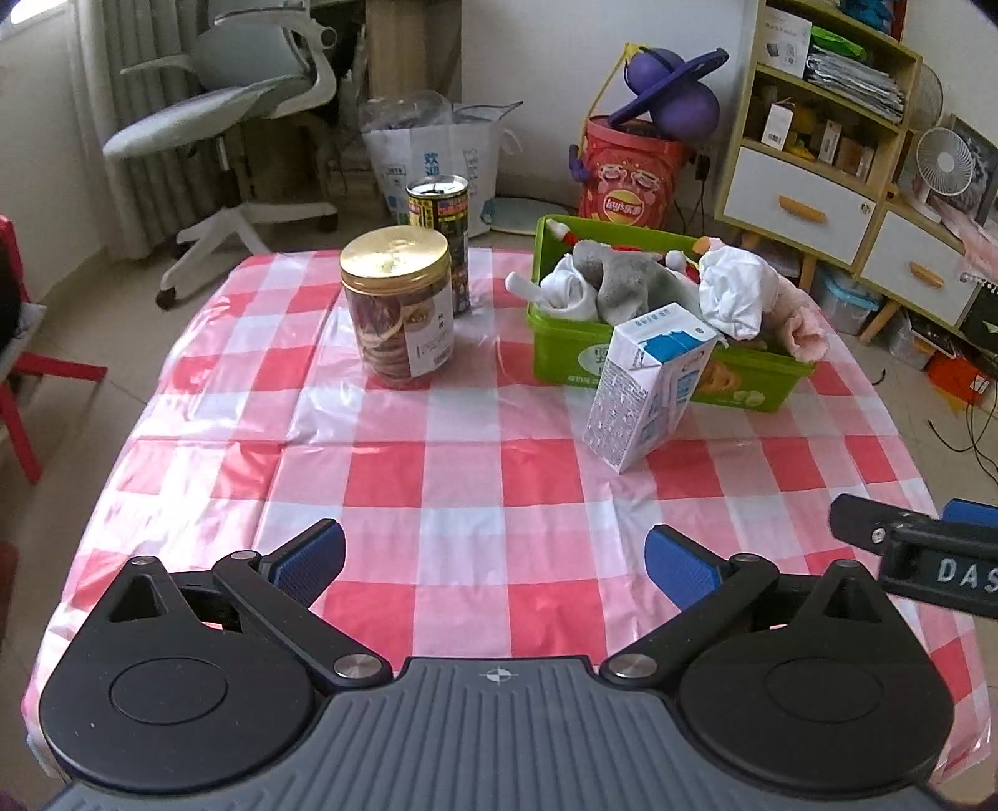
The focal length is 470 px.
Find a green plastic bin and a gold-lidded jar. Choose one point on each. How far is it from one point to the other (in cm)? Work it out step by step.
Green plastic bin: at (569, 350), depth ≈ 34.7 cm
Gold-lidded jar: at (393, 271), depth ≈ 29.7 cm
Gap in the image plane ≈ 13.3 cm
Depth gap = 34.7 - 29.7 = 5.0 cm
Distance = sqrt(gap in the image plane^2 + depth gap^2) = sqrt(13.3^2 + 5.0^2) = 14.2 cm
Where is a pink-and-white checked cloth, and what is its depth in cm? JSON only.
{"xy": [493, 539], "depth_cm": 28.5}
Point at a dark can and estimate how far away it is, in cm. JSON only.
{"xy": [438, 201], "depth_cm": 34.6}
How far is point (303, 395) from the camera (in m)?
0.362
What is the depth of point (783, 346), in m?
0.318
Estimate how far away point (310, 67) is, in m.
0.821
